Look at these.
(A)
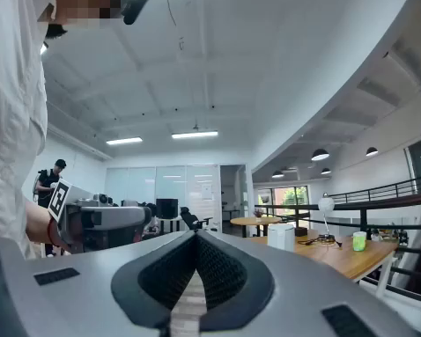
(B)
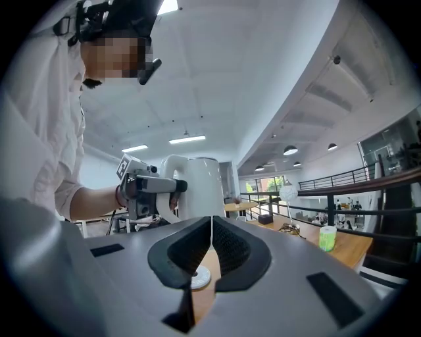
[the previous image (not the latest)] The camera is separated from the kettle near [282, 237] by 0.57 m.
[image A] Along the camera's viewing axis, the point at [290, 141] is 2.38 m out.
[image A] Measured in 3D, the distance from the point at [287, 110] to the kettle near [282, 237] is 2.37 m.
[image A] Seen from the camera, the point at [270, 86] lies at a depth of 2.59 m.
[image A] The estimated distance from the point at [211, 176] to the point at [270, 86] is 3.09 m.
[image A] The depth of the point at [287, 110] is 2.18 m.
